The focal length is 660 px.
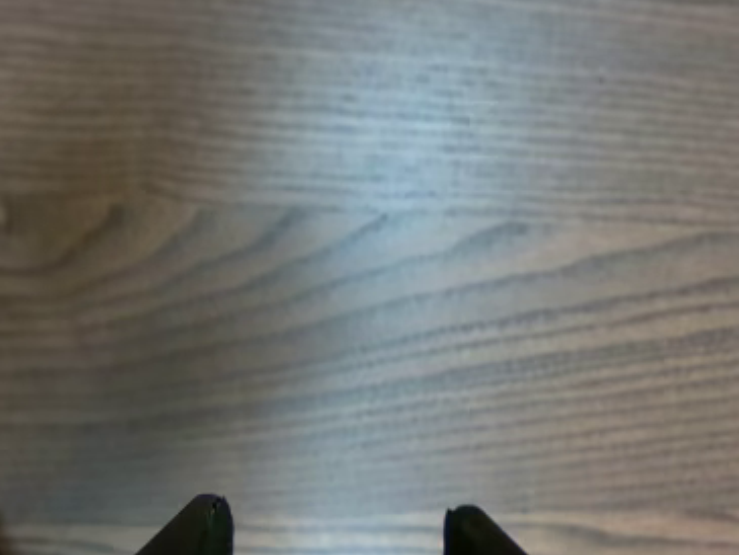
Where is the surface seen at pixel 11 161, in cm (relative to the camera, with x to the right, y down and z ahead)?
(-12.1, -3.9, 21.8)

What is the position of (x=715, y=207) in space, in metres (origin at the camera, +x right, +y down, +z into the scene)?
(0.134, -0.027, 0.260)

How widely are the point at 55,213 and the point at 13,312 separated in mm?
39

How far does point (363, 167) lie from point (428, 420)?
0.100 m

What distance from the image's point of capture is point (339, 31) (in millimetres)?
227

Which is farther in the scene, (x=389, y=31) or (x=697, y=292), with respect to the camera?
(x=697, y=292)

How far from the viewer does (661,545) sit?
28.3cm

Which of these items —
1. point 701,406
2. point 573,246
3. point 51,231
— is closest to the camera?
point 51,231

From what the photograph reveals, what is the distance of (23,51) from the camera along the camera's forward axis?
0.213 meters

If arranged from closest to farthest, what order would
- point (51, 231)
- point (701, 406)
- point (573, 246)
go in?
point (51, 231)
point (573, 246)
point (701, 406)

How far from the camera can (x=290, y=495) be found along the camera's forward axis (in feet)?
0.831

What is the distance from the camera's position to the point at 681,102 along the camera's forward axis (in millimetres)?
250

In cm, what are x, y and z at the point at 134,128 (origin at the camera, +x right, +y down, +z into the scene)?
(-8.0, -5.1, 22.2)

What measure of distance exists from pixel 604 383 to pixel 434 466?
0.076 meters

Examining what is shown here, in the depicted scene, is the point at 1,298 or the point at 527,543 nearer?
the point at 1,298

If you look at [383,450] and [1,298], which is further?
[383,450]

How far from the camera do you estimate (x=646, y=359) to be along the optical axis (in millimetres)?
266

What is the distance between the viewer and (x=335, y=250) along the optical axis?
240mm

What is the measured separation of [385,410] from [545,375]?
0.065 meters

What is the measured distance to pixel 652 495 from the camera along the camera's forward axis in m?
0.278

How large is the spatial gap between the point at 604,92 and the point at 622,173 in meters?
0.031

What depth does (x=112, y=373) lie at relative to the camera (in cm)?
23.5

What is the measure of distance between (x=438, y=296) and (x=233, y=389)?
84 mm
